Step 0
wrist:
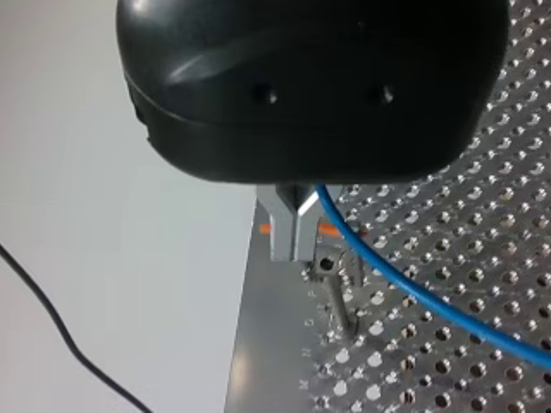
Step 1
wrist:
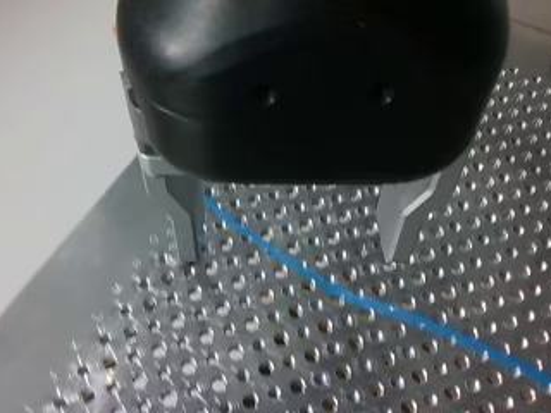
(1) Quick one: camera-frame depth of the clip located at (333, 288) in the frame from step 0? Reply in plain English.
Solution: Roughly 10.1 inches.
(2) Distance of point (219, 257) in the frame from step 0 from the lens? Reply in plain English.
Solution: Its depth is about 15.0 inches.
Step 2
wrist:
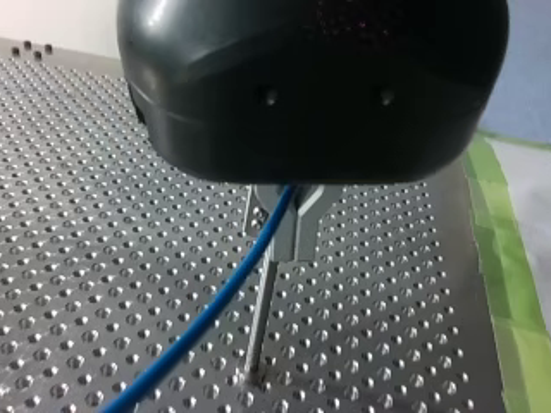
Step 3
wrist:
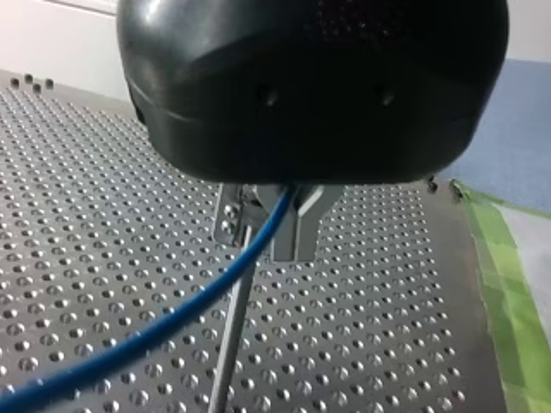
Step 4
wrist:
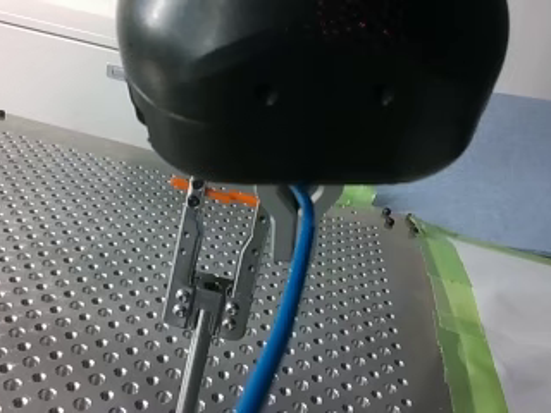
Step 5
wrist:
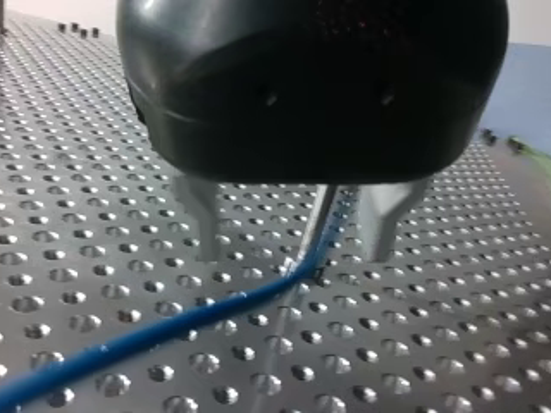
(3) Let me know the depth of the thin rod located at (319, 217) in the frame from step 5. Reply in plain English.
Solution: Around 8.6 inches.
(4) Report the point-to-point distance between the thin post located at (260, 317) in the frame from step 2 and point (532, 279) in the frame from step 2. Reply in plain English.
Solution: It's about 10.3 inches.
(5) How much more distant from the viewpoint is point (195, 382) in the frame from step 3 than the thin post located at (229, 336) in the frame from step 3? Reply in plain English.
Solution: Around 1.9 inches, I think.
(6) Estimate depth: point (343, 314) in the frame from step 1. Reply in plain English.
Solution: About 12.7 inches from the camera.
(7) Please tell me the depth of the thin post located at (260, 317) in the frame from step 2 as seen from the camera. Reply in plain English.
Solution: The camera is 11.1 inches from the thin post located at (260, 317) in the frame from step 2.
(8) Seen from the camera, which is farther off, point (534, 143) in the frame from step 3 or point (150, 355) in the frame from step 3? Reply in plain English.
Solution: Point (534, 143) in the frame from step 3.
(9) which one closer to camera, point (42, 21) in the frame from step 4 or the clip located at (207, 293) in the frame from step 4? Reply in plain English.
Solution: The clip located at (207, 293) in the frame from step 4, by the look of it.
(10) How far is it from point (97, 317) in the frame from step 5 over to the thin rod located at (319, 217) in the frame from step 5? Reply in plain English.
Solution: About 3.8 inches apart.
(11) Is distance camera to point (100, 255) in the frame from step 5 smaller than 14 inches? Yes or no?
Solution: Yes
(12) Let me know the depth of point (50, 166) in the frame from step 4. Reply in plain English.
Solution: Roughly 21.7 inches from the viewpoint.
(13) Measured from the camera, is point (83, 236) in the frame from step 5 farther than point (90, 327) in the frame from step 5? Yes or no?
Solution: Yes
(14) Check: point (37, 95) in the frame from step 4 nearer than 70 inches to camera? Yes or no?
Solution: Yes
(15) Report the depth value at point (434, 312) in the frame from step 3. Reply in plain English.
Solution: Point (434, 312) in the frame from step 3 sits about 15.1 inches away.
